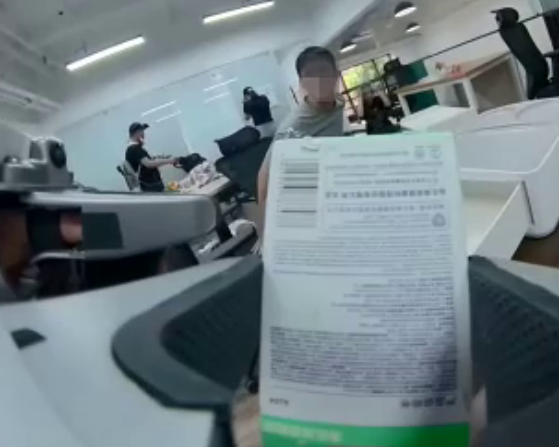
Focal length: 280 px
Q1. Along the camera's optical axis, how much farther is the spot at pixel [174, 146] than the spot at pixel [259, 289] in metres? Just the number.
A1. 5.025

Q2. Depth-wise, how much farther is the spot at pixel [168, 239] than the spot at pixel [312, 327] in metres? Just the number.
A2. 0.073

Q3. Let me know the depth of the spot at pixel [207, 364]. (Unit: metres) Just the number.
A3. 0.080

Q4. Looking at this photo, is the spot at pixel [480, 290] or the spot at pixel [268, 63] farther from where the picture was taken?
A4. spot at pixel [268, 63]

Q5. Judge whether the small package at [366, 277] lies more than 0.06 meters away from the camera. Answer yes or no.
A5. Yes.

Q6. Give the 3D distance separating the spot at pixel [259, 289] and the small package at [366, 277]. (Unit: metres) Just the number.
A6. 0.036

